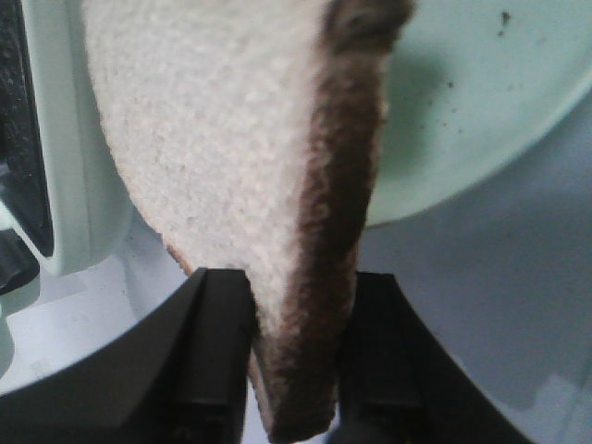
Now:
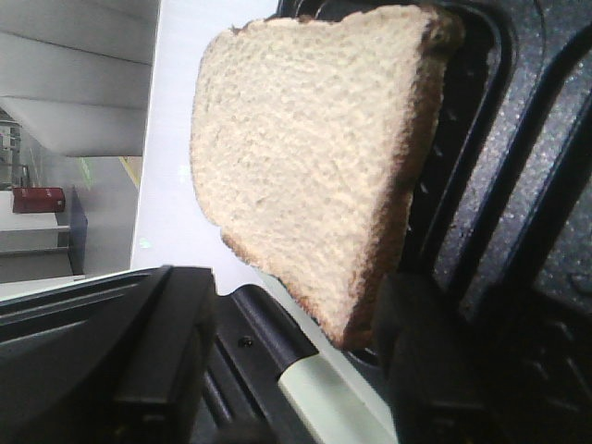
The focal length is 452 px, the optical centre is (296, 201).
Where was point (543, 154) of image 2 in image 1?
out of view
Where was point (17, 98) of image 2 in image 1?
out of view
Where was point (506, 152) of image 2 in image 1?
out of view
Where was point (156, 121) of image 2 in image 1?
out of view
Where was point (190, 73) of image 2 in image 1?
out of view
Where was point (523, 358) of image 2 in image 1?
out of view
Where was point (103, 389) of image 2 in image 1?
on the gripper
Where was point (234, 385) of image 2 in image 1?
out of view
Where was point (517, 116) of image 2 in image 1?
out of view
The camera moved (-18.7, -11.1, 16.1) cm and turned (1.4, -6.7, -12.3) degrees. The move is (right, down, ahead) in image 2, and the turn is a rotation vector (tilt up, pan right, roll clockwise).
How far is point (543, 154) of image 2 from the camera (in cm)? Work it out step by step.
In image 1: out of view, so can't triangulate
Depth ≈ 11.0 cm
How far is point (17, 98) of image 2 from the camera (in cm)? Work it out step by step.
In image 1: out of view, so can't triangulate
Depth ≈ 108.5 cm
